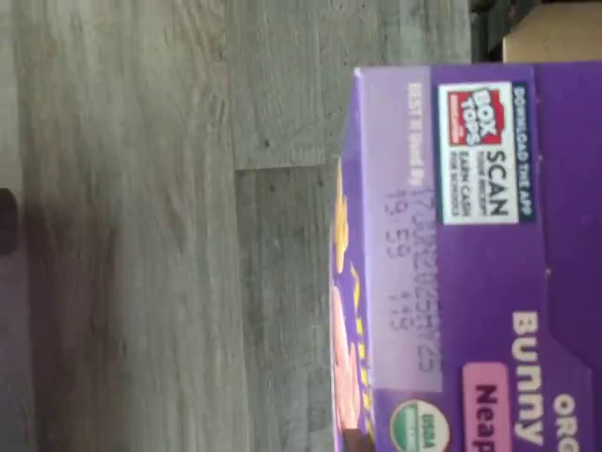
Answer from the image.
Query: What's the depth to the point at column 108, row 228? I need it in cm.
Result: Approximately 52.8 cm.
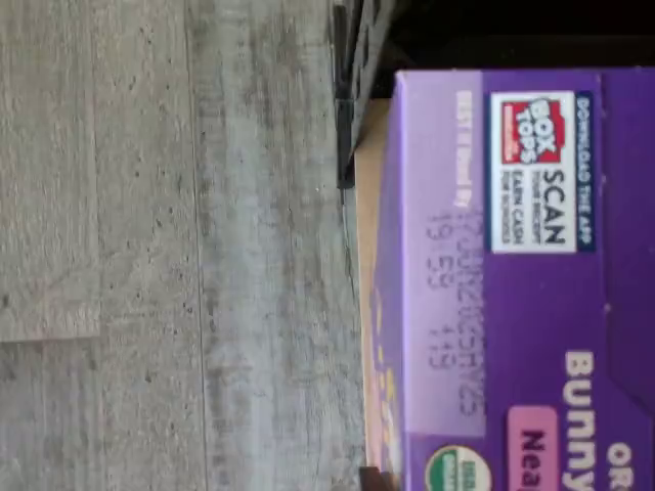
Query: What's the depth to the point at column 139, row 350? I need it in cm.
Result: Approximately 35.9 cm.
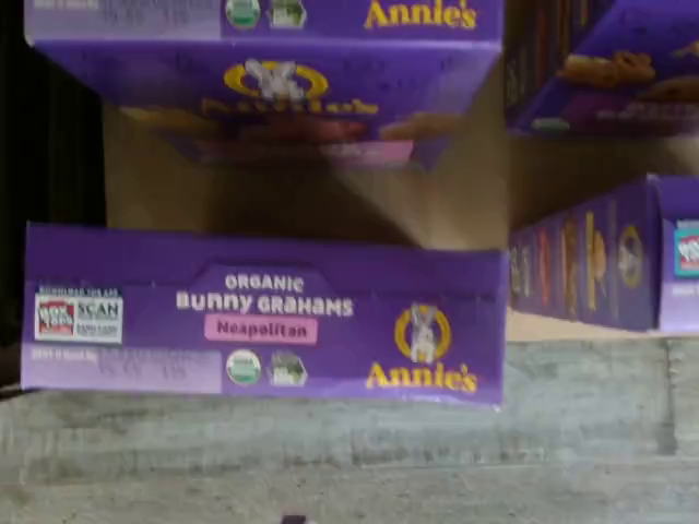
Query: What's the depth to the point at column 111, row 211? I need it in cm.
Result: Approximately 38.8 cm.
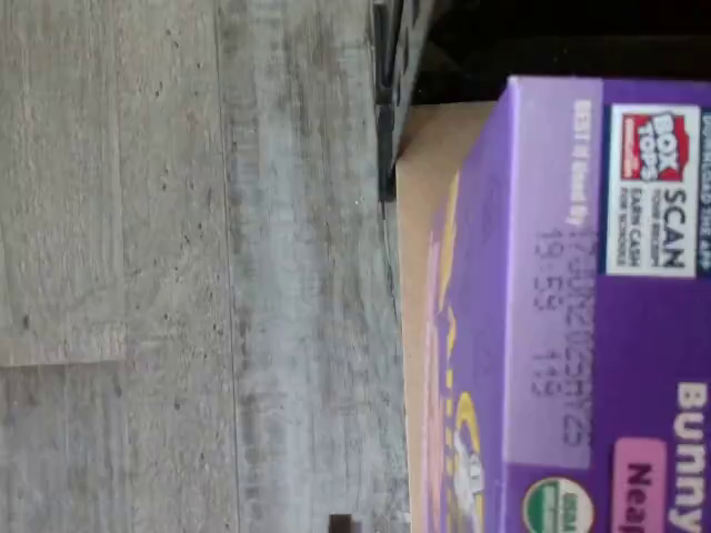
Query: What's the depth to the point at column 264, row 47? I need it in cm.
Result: Approximately 37.6 cm.
